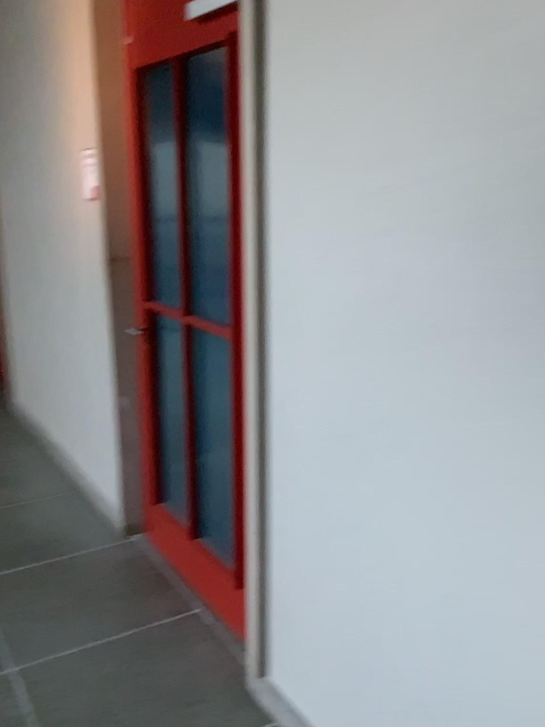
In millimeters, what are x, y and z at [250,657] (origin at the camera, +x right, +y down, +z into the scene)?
(-70, 949, 2444)

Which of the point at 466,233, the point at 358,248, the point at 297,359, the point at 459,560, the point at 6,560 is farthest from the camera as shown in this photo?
the point at 6,560

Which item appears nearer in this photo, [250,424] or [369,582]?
[369,582]

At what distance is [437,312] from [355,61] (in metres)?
0.60

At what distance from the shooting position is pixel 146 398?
334 cm

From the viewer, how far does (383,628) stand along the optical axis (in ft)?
6.08

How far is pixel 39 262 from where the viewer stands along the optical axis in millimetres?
4687

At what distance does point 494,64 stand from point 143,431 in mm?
2439

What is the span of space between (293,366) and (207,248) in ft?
2.97

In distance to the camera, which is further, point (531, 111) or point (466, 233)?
point (466, 233)

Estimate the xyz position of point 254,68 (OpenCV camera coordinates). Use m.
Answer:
(-0.05, -0.78, 2.01)

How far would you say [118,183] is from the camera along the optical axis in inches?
130

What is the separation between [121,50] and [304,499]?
2086mm

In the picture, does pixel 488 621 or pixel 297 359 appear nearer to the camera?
pixel 488 621

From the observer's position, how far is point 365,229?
5.65ft

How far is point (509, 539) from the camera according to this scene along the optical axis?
1435mm

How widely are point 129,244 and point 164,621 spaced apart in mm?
1591

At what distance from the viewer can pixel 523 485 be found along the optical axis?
4.54ft

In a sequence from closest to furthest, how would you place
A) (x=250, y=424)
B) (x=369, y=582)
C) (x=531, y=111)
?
(x=531, y=111)
(x=369, y=582)
(x=250, y=424)

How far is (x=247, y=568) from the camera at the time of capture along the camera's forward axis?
2355 mm

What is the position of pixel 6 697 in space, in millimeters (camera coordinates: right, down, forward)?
(-833, 1046, 2397)

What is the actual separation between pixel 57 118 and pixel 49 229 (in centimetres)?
64

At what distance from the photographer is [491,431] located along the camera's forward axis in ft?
4.74
